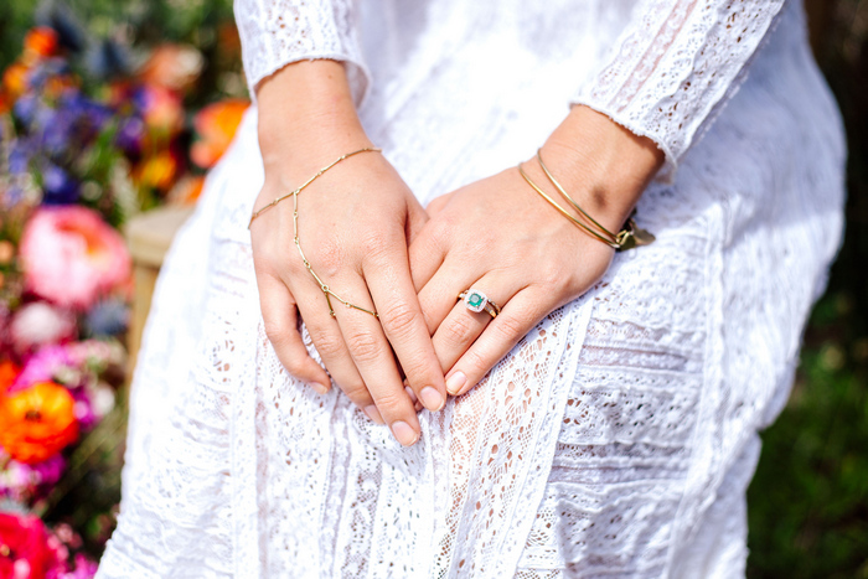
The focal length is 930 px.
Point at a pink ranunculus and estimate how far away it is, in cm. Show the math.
Location: (72, 256)
Edge pixels: (24, 233), (127, 280)
Apparent span = sqrt((127 - 24)^2 + (280 - 233)^2) = 113 px
Real span: about 7.8 cm
Distance from the camera = focal length * real span / apparent span = 930 * 7.8 / 113 = 64.2 cm
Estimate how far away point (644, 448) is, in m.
0.391
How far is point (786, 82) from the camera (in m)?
0.542
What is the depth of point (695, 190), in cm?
42.5
